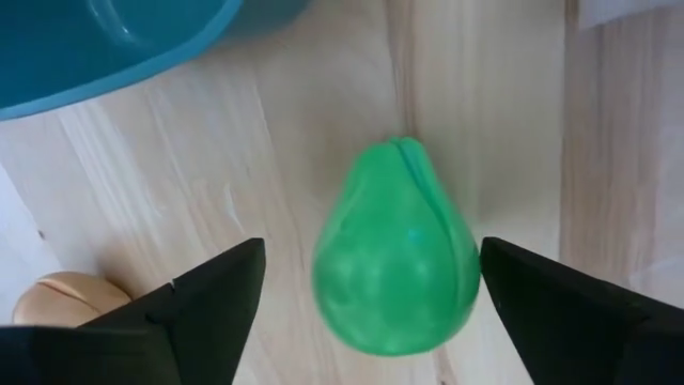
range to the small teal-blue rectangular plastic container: 0.107 meters
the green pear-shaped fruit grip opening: 0.049 meters
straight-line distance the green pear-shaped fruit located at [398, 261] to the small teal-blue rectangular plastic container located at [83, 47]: 0.116 meters
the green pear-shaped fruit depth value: 0.094 meters
